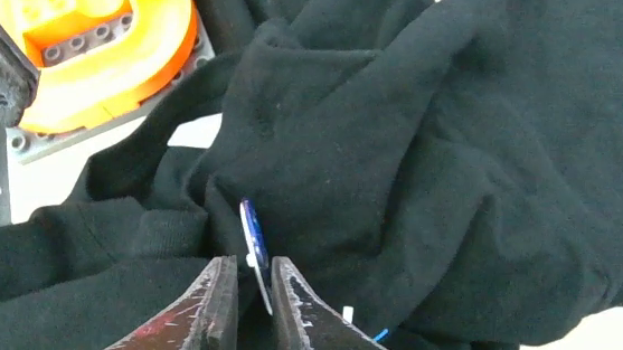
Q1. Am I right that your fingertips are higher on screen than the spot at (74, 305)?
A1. yes

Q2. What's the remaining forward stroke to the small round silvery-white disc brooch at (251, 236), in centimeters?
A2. 1.4 centimeters

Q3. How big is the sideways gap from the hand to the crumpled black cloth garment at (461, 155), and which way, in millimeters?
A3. right 80 millimeters

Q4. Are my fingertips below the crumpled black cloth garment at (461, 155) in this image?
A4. yes

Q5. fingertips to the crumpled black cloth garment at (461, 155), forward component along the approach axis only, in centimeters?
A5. 5.4 centimeters

